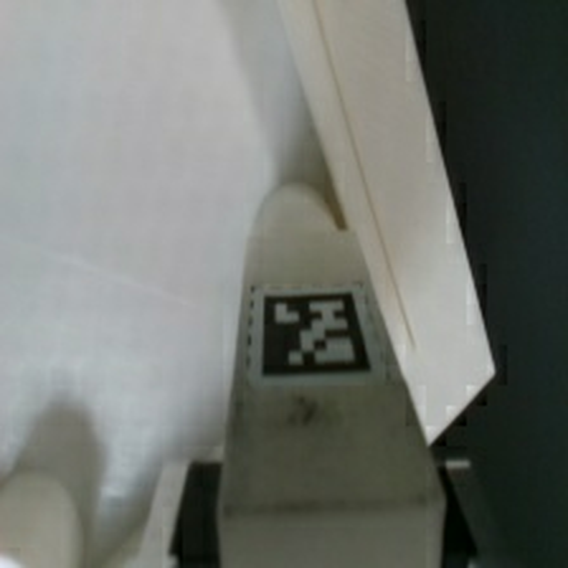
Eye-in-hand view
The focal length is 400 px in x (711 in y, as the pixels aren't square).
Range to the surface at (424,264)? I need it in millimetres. 121
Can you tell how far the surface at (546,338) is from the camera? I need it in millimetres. 159
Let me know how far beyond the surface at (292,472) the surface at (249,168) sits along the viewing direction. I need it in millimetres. 79
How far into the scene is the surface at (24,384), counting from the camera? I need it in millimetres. 142
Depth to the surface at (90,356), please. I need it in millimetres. 142
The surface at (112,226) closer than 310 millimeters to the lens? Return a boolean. True
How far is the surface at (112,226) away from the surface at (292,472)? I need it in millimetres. 102
